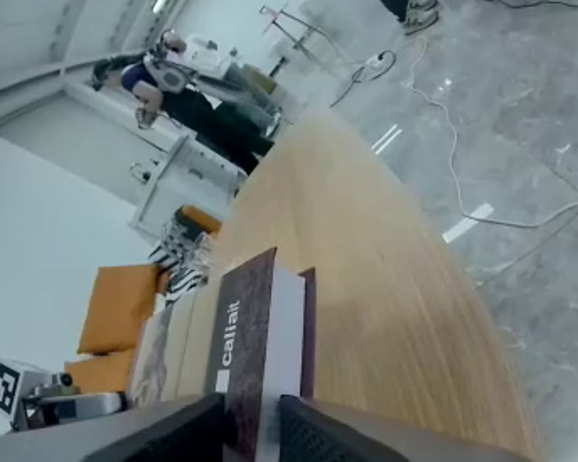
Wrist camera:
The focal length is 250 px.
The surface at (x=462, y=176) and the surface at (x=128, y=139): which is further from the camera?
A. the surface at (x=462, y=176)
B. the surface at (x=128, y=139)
B

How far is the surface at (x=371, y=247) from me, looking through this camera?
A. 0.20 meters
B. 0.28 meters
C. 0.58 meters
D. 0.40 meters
B

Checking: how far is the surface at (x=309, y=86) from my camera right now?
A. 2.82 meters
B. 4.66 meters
A

